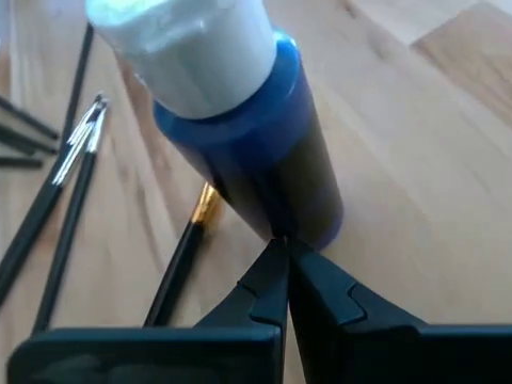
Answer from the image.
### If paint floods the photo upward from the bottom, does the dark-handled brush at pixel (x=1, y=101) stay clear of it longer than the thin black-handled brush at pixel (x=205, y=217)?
yes

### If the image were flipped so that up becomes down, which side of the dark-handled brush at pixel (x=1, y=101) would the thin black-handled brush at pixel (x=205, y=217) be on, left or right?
right

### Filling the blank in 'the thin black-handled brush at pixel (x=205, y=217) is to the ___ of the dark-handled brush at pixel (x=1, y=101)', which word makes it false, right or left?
left

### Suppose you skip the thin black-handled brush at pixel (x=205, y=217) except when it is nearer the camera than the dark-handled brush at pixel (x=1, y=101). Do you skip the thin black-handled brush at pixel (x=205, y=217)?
no

